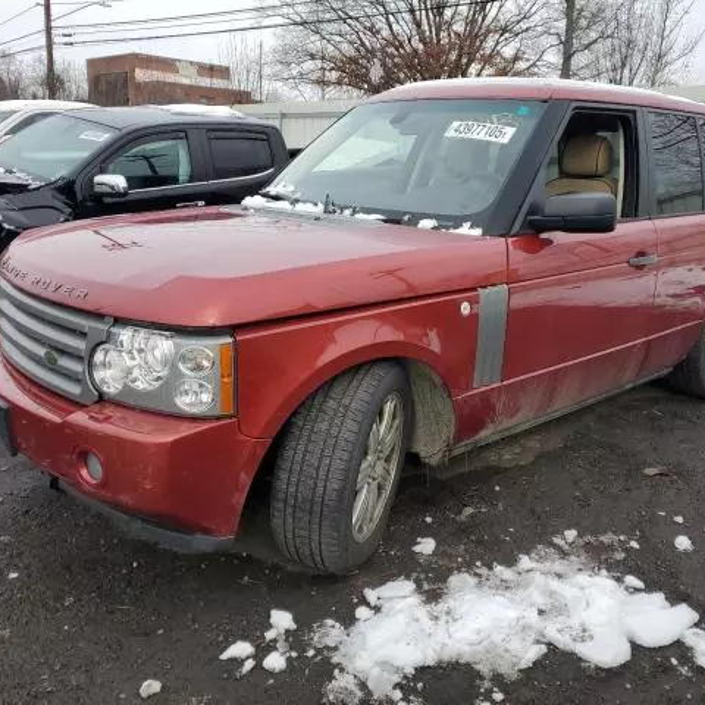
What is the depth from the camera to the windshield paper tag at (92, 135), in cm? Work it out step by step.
Opposite edges: (80, 133), (107, 138)
Actual span parallel to the image plane ≈ 22.7 cm
Span in the image = √((107 − 80)² + (138 − 133)²) = 27 px
Focal length ≈ 740 px
Depth = focal length × actual span ÷ span in the image = 740 × 22.7 ÷ 27 = 622.1 cm
